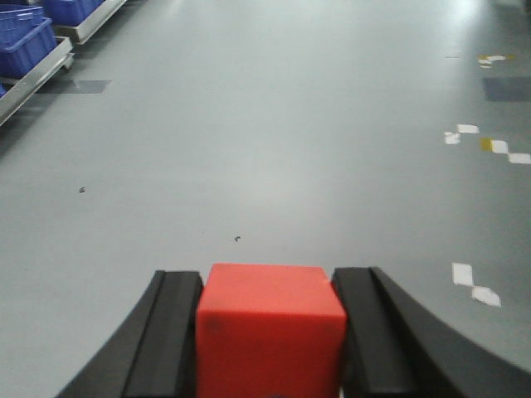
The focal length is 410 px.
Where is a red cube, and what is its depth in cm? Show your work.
Position in the image: (270, 332)
Edge pixels: (196, 330), (345, 330)
Size in pixels = 345 - 196 = 149 px
True size ≈ 3.6 cm
Depth = focal length × true size / size in pixels = 410 × 3.6 / 149 = 9.9 cm
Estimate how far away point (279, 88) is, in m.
2.137
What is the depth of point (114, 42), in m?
2.980
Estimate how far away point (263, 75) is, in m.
2.294
